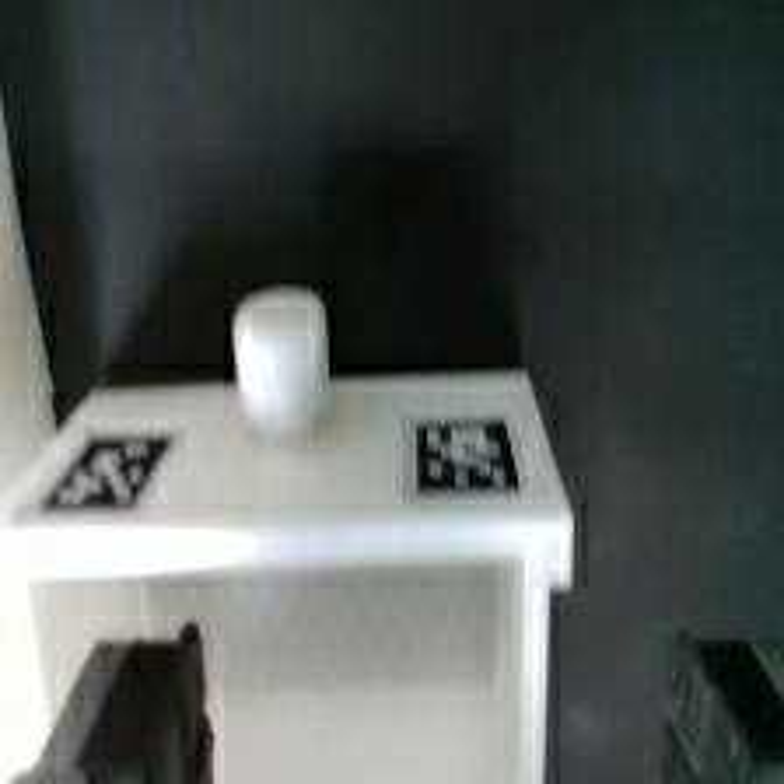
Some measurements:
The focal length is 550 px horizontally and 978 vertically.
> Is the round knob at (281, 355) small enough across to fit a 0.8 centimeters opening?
No
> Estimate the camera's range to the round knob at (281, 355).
I'd estimate 4.5 inches.
